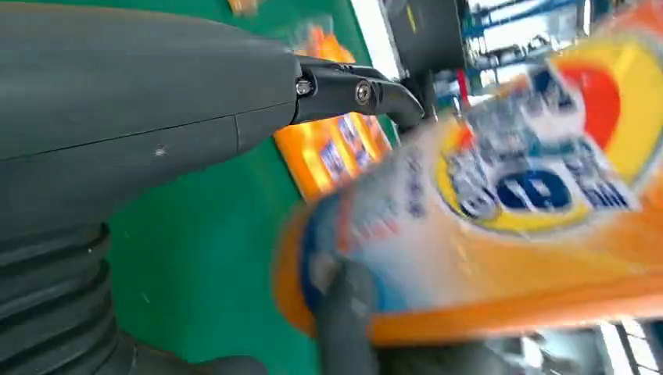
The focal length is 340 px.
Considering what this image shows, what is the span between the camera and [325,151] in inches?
17.06

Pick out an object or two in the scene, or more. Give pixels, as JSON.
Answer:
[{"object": "bottle", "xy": [532, 235]}]

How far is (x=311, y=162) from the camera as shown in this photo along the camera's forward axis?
408 mm
